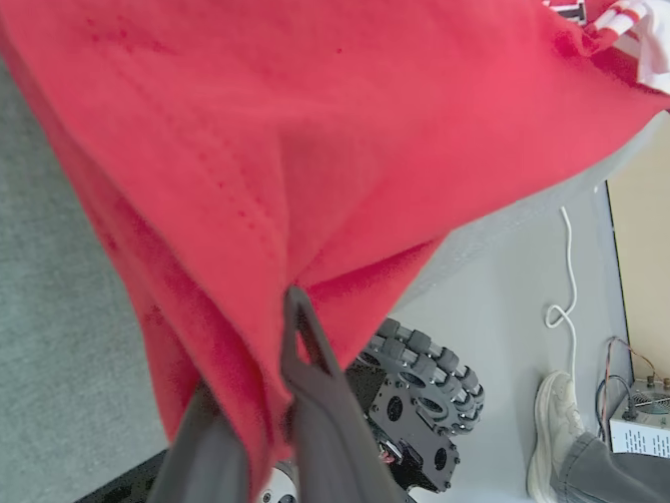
Where along the depth axis is point (341, 4), counting from the camera? Answer in a sentence.

Point (341, 4) lies at roughly 12.7 cm from the camera.

does point (610, 256) exceed 280 cm in distance from the camera
Yes or no?

no

Please report the distance between the lens and point (421, 191). Answer in a sentence.

Point (421, 191) is at a depth of 15.9 cm.

